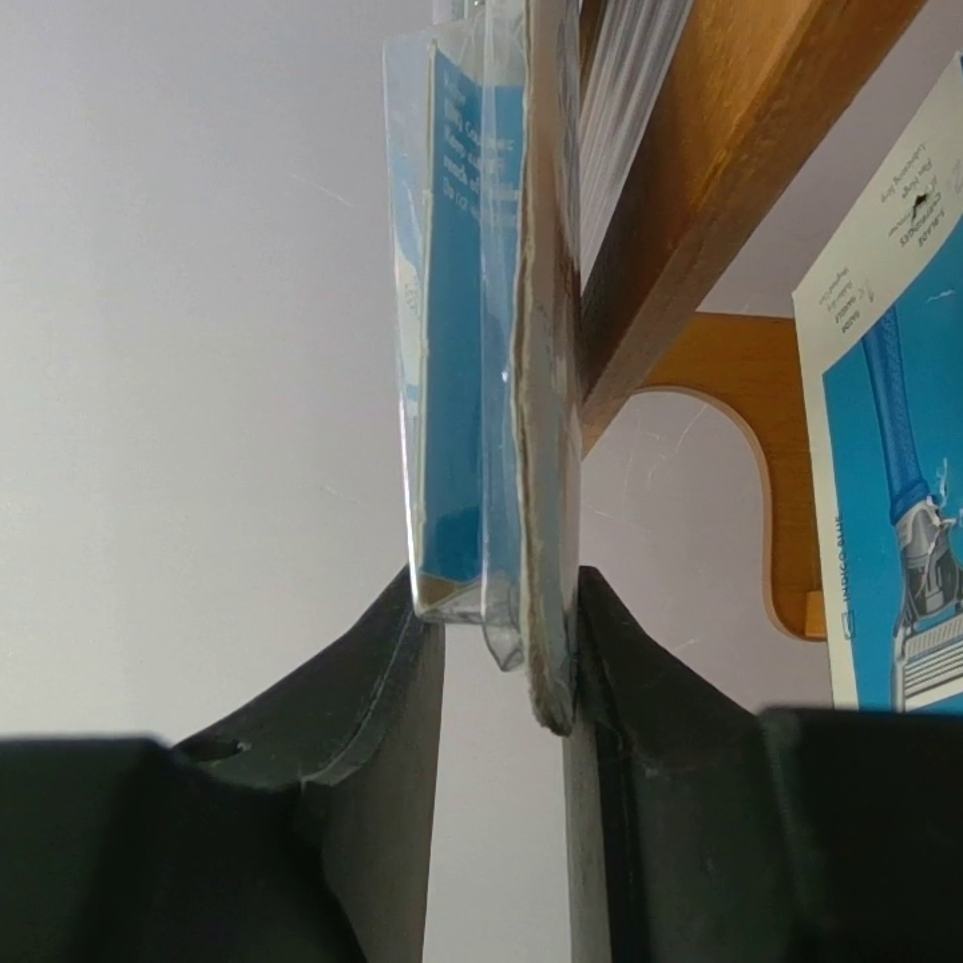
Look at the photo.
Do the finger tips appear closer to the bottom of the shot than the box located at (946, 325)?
yes
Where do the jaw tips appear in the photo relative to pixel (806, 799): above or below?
above
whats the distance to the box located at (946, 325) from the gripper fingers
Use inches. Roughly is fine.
6 inches
